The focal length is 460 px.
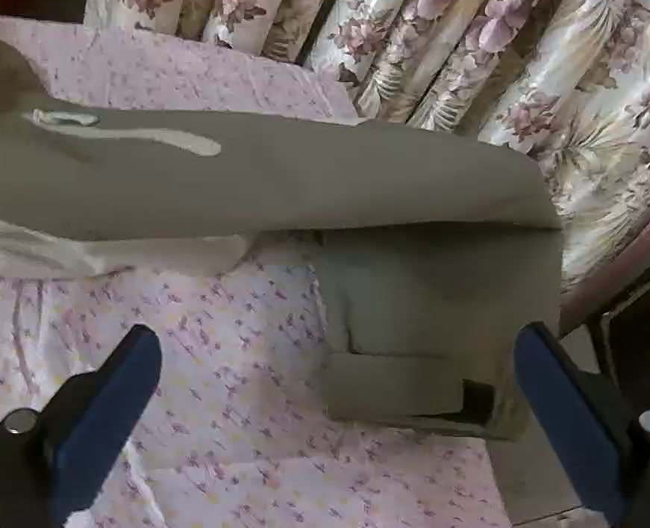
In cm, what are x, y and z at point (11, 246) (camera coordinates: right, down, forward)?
(-13.9, -0.3, 17.0)

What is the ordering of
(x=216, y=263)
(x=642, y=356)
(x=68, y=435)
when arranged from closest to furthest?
(x=68, y=435)
(x=216, y=263)
(x=642, y=356)

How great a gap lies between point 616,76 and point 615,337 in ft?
1.580

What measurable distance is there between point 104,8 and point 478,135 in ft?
1.377

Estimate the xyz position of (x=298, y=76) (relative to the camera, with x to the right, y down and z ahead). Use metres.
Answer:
(-0.024, -0.163, 0.378)

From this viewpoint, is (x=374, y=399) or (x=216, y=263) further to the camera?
(x=216, y=263)

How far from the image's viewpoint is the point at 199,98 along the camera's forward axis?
30.7 centimetres

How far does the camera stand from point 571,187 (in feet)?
1.757

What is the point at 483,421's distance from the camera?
19.1 cm

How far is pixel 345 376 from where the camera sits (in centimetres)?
19.5

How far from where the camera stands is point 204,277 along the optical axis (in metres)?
0.226

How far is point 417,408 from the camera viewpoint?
18.2 centimetres

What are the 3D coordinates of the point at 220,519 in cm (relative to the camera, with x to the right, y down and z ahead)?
(-4.1, 10.4, 16.1)

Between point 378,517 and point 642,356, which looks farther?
point 642,356

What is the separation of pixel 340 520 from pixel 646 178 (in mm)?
501

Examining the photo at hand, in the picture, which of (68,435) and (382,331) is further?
(382,331)

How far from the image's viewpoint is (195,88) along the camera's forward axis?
12.27 inches

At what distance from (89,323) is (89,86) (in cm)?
17.6

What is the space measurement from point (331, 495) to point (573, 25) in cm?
43.6

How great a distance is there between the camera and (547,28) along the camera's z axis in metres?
0.377

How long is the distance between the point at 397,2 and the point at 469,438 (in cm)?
35.2

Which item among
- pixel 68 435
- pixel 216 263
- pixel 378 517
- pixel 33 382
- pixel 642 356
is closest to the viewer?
pixel 68 435

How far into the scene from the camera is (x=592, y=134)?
492 mm
